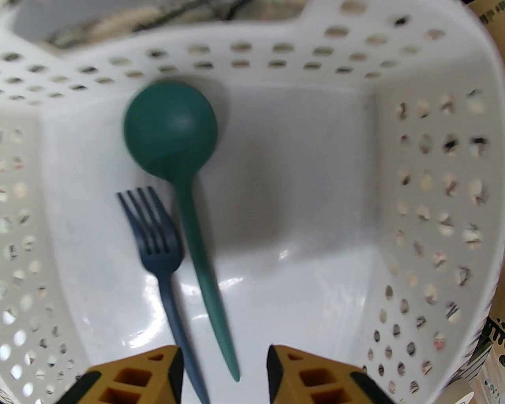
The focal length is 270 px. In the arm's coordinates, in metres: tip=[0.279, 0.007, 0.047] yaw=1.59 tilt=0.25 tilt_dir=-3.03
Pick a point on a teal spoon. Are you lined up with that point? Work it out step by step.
Teal spoon: at (171, 125)
Spot straight below the gripper: (234, 279)
Gap right in the picture: about -0.027 m
Gap up in the picture: about 0.077 m
Picture right, in the arm's axes = (cos(yaw), sin(yaw)) = (cos(1.59), sin(1.59)) = (-0.019, 1.000)
Picture up, in the arm's axes = (-sin(yaw), cos(yaw)) = (-1.000, -0.019)
Move = gap right * picture right + gap up * picture up = -0.027 * (-0.019, 1.000) + 0.077 * (-1.000, -0.019) = (-0.076, -0.028) m
Target = tip + move = (0.279, 0.007) + (-0.076, -0.028) = (0.203, -0.021) m
Length of the move = sqrt((-0.076)^2 + (-0.028)^2) = 0.081 m
Lined up (within 0.02 m)? 0.081 >= 0.02, so no
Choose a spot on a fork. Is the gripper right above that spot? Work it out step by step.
Fork: at (156, 237)
Spot straight below the gripper: (234, 279)
Gap right in the picture: about -0.038 m
Gap up in the picture: about 0.024 m
Picture right, in the arm's axes = (cos(yaw), sin(yaw)) = (cos(1.59), sin(1.59)) = (-0.019, 1.000)
Picture up, in the arm's axes = (-sin(yaw), cos(yaw)) = (-1.000, -0.019)
Move = gap right * picture right + gap up * picture up = -0.038 * (-0.019, 1.000) + 0.024 * (-1.000, -0.019) = (-0.023, -0.038) m
Target = tip + move = (0.279, 0.007) + (-0.023, -0.038) = (0.256, -0.031) m
Length of the move = sqrt((-0.023)^2 + (-0.038)^2) = 0.044 m
Lined up (within 0.02 m)? 0.044 >= 0.02, so no
